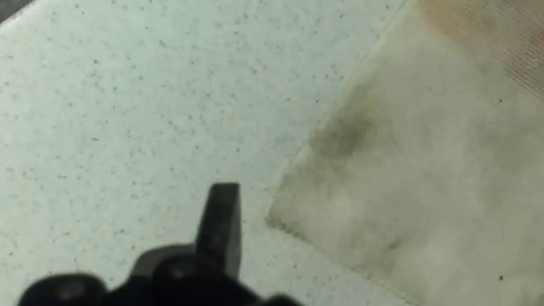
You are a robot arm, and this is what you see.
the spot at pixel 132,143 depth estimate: 30.6 cm
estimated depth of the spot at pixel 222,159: 31.5 cm
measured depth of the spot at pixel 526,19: 30.4 cm
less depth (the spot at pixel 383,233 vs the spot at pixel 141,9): the spot at pixel 141,9
